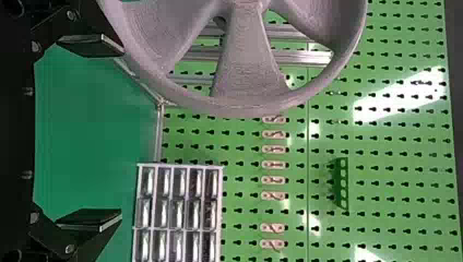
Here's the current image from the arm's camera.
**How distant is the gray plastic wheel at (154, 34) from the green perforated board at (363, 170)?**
76.9 cm.

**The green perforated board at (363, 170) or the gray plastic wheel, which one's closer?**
The gray plastic wheel.

